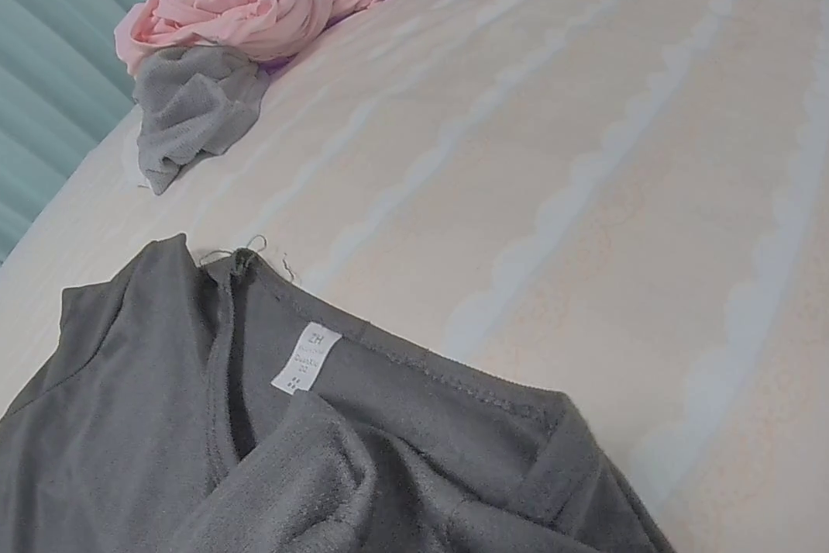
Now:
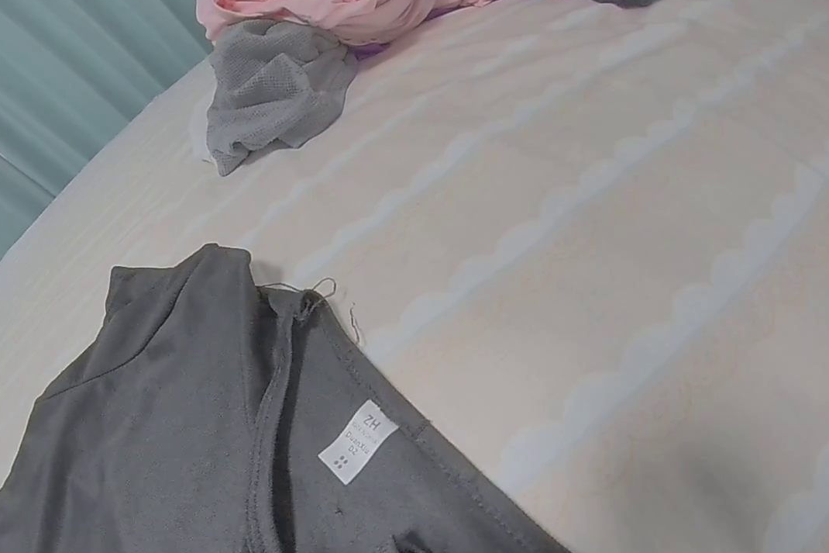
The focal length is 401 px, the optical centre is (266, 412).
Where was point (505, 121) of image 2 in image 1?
[399, 84]
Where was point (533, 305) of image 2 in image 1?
[445, 208]
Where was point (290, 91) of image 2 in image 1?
[209, 105]
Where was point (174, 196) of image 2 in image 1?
[115, 223]
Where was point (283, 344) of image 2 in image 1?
[225, 302]
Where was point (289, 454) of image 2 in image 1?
[243, 392]
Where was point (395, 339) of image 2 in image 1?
[327, 270]
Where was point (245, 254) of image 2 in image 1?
[181, 238]
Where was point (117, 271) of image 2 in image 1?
[67, 292]
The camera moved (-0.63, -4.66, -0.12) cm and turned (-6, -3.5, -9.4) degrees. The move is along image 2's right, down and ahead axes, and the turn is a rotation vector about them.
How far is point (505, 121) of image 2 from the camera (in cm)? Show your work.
Same point in image 1: (399, 84)
Lens distortion: too large to triangulate
Depth by eye ≈ 18.6 cm
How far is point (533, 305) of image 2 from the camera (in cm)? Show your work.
Same point in image 1: (445, 208)
Lens distortion: too large to triangulate
Depth by eye ≈ 14.3 cm
